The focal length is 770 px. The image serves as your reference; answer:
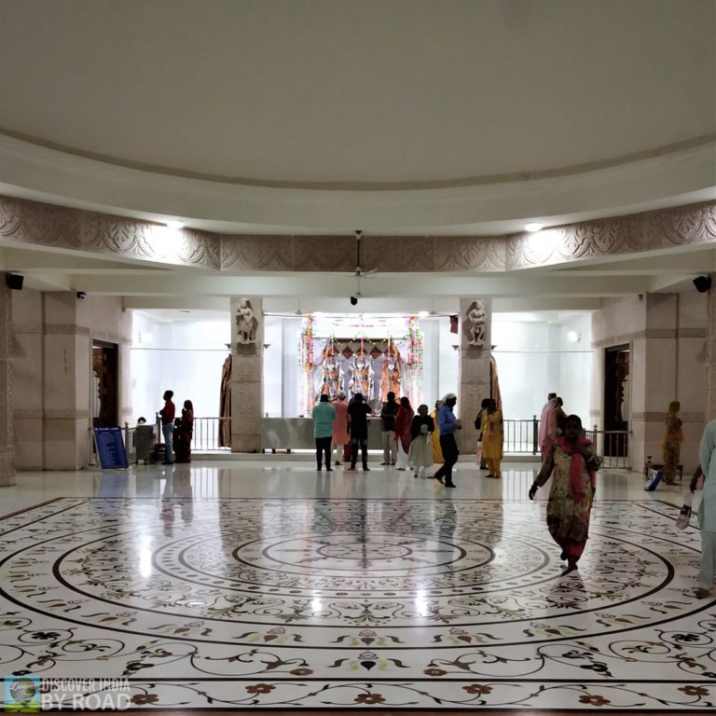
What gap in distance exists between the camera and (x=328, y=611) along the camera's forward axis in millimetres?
4691

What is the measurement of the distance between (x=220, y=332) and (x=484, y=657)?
16.2 metres

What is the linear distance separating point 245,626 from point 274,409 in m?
14.3

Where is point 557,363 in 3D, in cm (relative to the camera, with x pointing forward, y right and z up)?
(1938, 503, -13)

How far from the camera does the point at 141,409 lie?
1881 cm

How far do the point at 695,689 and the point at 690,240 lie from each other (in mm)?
5845

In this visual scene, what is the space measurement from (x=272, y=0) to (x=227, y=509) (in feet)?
18.2

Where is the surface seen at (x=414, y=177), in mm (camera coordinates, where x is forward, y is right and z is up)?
(8672, 638, 2041)

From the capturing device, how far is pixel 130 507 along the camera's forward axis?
8.67m

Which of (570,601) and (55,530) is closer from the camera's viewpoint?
(570,601)

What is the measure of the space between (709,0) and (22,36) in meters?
4.49

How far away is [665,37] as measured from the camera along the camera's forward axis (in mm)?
5215

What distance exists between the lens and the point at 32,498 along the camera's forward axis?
30.9 ft

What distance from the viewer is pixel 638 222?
28.5 ft

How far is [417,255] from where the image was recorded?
33.4ft

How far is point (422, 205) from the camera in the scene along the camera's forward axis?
9242 millimetres

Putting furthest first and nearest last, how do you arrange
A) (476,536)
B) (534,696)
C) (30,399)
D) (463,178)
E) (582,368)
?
(582,368)
(30,399)
(463,178)
(476,536)
(534,696)

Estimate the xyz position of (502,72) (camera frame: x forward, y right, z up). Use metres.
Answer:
(5.86, 1.11, 2.18)

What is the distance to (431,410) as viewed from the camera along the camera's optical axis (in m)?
18.7

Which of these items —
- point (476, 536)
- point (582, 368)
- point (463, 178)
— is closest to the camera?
point (476, 536)

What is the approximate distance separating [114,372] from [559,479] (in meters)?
11.8

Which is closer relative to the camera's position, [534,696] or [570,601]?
[534,696]

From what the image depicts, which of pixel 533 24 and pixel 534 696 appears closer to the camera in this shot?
pixel 534 696
